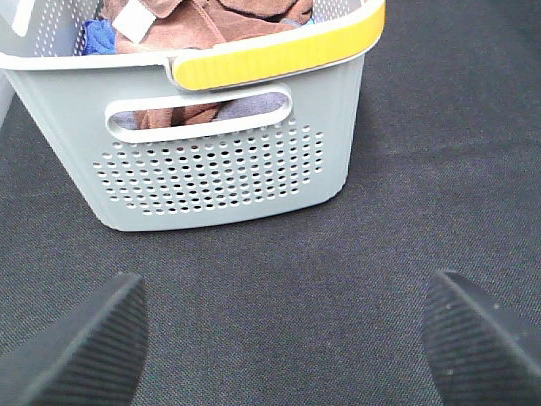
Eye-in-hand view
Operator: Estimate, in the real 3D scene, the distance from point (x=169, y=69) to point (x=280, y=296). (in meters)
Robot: about 0.202 metres
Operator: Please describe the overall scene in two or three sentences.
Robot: A pale grey perforated basket with a yellow strip on its rim stands on a dark, woven-looking surface. It holds crumpled cloth, mostly reddish brown, with some blue and greyish fabric also visible. Two blurred dark gripper fingers appear at the lower left and lower right of the view.
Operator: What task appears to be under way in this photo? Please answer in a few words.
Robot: Handling laundry
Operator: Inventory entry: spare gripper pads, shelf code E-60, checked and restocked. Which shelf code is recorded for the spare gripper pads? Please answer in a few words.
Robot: Shelf code E-60
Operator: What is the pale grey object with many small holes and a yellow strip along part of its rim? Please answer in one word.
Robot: Basket
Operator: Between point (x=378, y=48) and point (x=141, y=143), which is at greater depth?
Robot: point (x=378, y=48)
